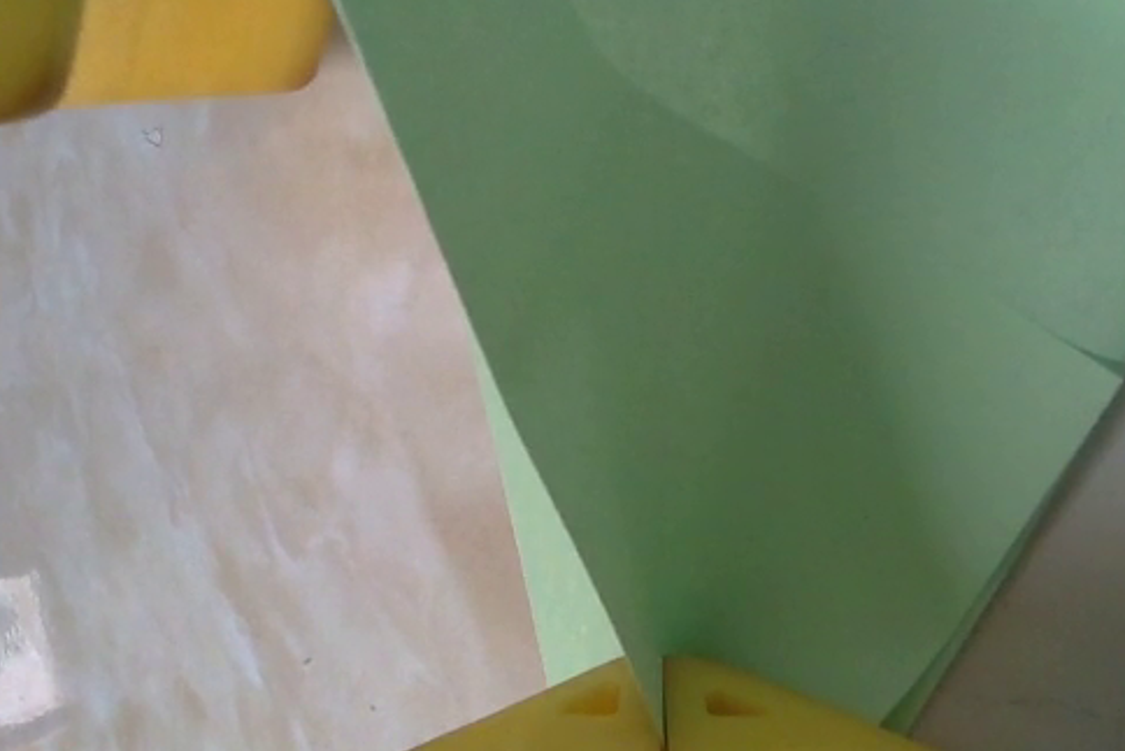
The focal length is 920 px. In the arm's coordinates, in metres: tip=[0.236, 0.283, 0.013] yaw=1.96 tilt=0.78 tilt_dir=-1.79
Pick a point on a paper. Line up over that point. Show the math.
Paper: pixel (842, 212)
Going straight down, the gripper lands at: (678, 696)
Gap right in the picture ~ 0.020 m
Gap up in the picture ~ 0.049 m
Picture right, in the arm's axes = (cos(yaw), sin(yaw)) = (cos(1.96), sin(1.96)) = (-0.379, 0.925)
Picture up, in the arm's axes = (-sin(yaw), cos(yaw)) = (-0.925, -0.379)
Move = gap right * picture right + gap up * picture up = 0.020 * (-0.379, 0.925) + 0.049 * (-0.925, -0.379) = (-0.053, 0.000) m
New position = tip + move = (0.236, 0.283) + (-0.053, 0.000) = (0.183, 0.283) m
Distance to move = sqrt((-0.053)**2 + 0.000**2) = 0.053 m
Lined up to begin with (within 0.02 m)? 0.053 >= 0.02, so no
